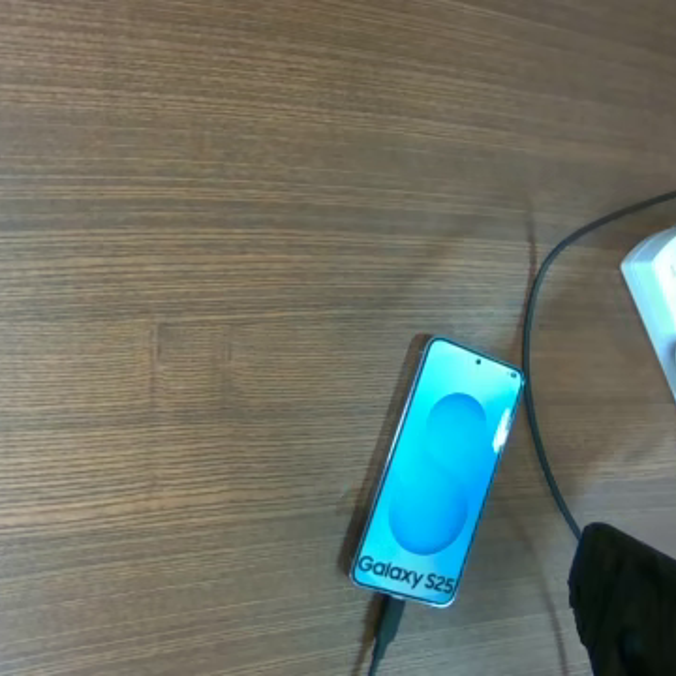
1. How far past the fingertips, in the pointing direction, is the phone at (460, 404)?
About 22.8 centimeters, forward only.
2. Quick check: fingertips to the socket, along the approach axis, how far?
Around 28.6 centimeters to go.
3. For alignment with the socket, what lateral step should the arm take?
24.1 centimeters to the right to line up with the socket.
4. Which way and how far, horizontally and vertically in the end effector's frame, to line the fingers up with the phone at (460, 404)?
To line the gripper up with the phone at (460, 404) in its own frame, it should move 10.2 centimeters to the right and 11.5 centimeters down.
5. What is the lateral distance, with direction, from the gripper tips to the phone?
Just about 10.2 centimeters to the right.
